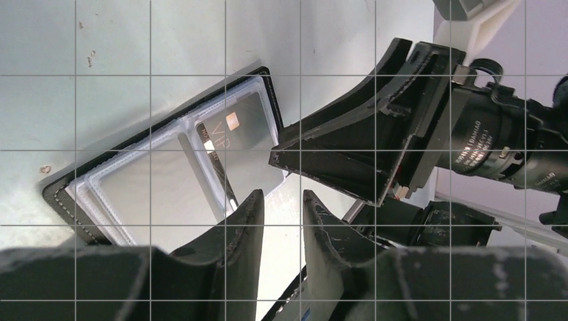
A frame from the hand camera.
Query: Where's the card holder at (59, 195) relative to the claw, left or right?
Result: For the card holder at (59, 195), it's left.
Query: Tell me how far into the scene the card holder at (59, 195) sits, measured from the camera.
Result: Depth: 143 mm.
